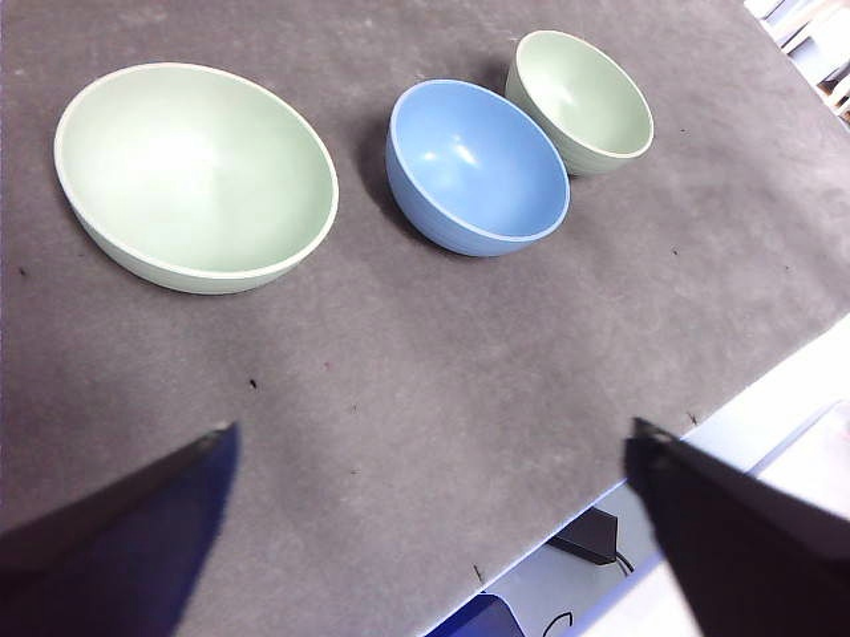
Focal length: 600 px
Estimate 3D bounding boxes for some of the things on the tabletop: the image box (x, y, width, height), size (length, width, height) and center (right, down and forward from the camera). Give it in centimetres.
1. light green bowl: [54, 62, 285, 233]; [13.5, 13.3, 5.7]; [-12.2, -6.9, 33.9] cm

